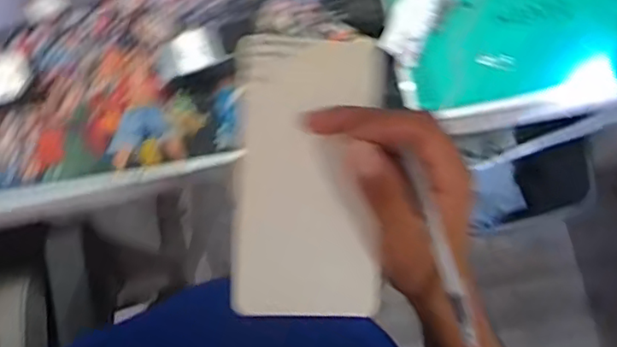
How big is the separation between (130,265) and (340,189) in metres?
0.826

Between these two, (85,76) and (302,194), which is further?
(85,76)

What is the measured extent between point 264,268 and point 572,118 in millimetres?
738

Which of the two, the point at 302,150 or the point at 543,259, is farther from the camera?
the point at 543,259

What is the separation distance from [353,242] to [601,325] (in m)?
1.389

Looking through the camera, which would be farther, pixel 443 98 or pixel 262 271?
pixel 443 98

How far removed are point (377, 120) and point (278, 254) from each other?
10.0 centimetres

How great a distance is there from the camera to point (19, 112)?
0.828 metres

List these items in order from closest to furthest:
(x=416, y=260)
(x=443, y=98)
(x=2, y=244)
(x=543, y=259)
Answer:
(x=416, y=260), (x=443, y=98), (x=2, y=244), (x=543, y=259)

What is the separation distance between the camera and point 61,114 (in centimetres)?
82.8

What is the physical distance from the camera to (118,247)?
110.6 centimetres

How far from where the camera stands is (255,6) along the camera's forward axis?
0.854 meters

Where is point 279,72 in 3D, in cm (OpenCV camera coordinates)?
(-1.8, -6.2, 38.2)

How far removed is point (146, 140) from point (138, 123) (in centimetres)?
2.6

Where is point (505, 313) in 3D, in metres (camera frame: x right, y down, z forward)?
(0.527, 0.374, 1.659)

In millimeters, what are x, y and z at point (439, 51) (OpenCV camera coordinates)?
(175, -163, 828)

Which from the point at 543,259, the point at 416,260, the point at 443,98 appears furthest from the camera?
the point at 543,259

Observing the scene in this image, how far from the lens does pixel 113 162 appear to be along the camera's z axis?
81.9 cm

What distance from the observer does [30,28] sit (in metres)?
0.845

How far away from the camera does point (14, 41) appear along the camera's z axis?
0.840m

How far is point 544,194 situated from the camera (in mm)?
1392

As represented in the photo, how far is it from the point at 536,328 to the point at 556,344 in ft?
0.199

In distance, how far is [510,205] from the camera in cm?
137.6
